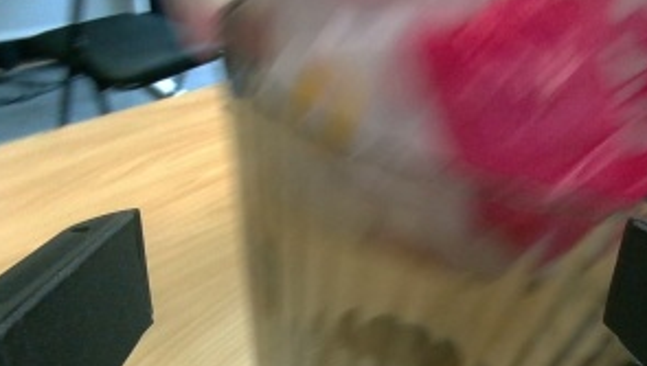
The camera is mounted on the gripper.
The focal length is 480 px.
What's the camera depth reading for the point at [101, 264] in centimeters?
7.3

The point at [189, 145] is less than 24 cm from camera, true? Write 1 for yes and 0 for no.
0

From the camera, how far is the point at [49, 55] in centimeters?
122.5

Camera distance of the point at [209, 218] in centimeters?
47.3

Estimate the distance between the camera and the point at [156, 283]. Give it in centimeters.
39.6

Need to know the nearer one: the point at [235, 229] or the point at [101, 16].
point at [235, 229]

The point at [101, 16] to the point at [156, 283], how far in centimeters?
134.2

